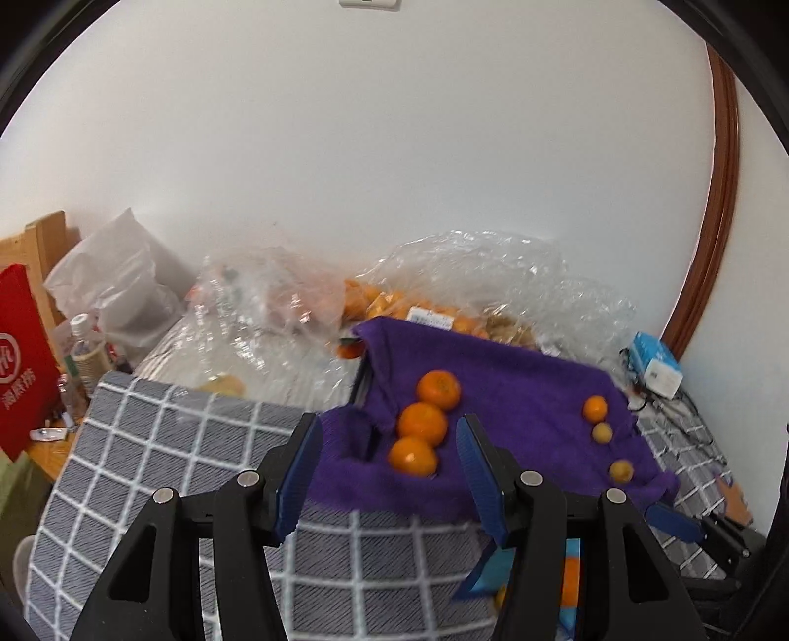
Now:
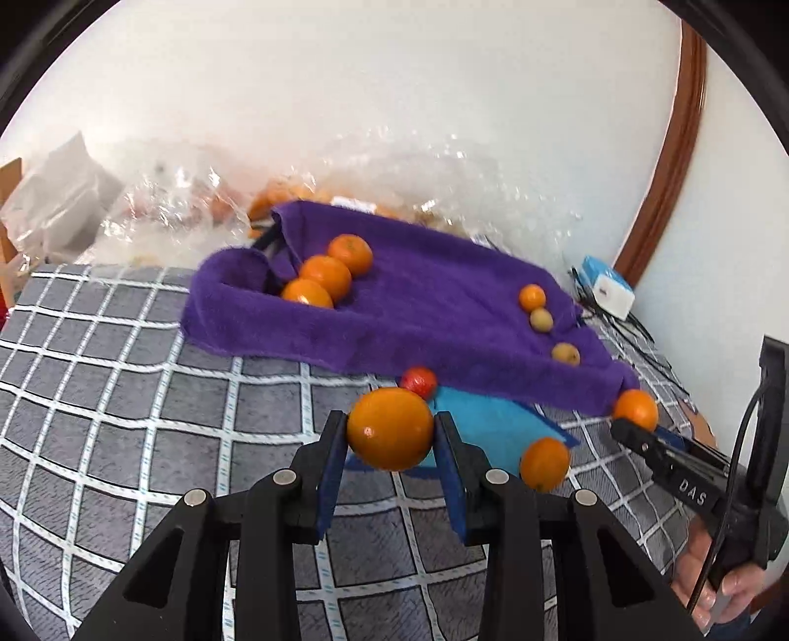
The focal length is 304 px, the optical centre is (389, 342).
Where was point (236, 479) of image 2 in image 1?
[370, 616]
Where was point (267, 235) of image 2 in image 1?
[359, 372]
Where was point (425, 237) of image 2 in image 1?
[500, 353]
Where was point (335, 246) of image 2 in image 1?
[425, 384]
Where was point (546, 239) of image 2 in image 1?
[604, 330]
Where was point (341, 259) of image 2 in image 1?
[433, 400]
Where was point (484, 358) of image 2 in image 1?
hidden
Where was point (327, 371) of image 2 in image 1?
[432, 520]
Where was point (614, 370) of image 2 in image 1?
[659, 481]
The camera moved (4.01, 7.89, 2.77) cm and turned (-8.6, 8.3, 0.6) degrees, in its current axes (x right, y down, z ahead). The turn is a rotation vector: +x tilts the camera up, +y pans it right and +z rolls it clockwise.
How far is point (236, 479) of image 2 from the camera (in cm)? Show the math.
In image 1: (370, 616)
Lens distortion: too large to triangulate
Depth by eye ≈ 11.5 cm
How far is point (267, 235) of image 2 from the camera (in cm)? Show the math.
In image 1: (359, 372)
Lens distortion: too large to triangulate
Depth by eye ≈ 23.1 cm
